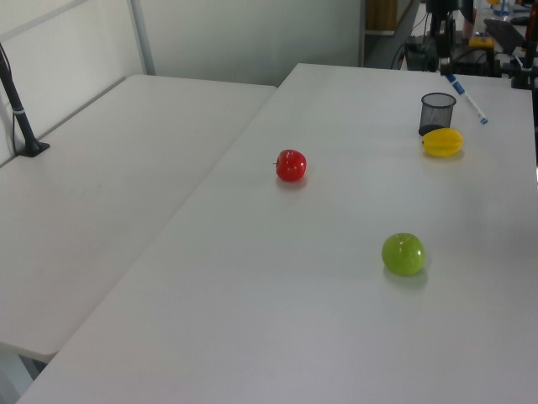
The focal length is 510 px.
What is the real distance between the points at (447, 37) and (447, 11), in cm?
5.2
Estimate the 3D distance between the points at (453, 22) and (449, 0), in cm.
4.7
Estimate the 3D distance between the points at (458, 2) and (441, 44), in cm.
8.3
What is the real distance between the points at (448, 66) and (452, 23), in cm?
8.5
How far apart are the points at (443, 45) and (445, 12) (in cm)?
6.2
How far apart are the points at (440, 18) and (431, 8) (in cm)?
2.8
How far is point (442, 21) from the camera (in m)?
1.012
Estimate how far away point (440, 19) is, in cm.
101.2
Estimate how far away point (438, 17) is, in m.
1.011
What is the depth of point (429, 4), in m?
1.017
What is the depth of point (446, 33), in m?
0.994
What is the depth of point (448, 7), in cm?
99.8
